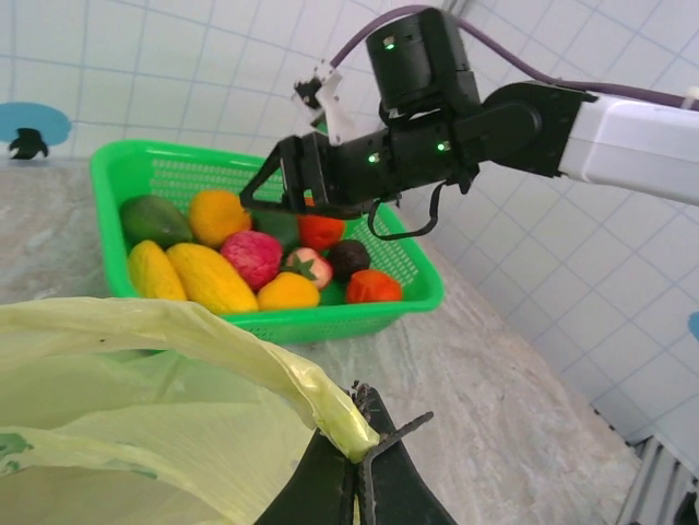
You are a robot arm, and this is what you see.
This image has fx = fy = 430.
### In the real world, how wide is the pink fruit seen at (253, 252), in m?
Best guess: 0.06 meters.

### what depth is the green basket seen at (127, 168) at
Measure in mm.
Close to 458 millimeters.

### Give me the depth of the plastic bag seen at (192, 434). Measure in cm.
It's roughly 32 centimeters from the lens.

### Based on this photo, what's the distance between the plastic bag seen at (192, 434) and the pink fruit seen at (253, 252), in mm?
Close to 208 millimeters.

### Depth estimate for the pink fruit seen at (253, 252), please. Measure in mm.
Its depth is about 470 millimeters.

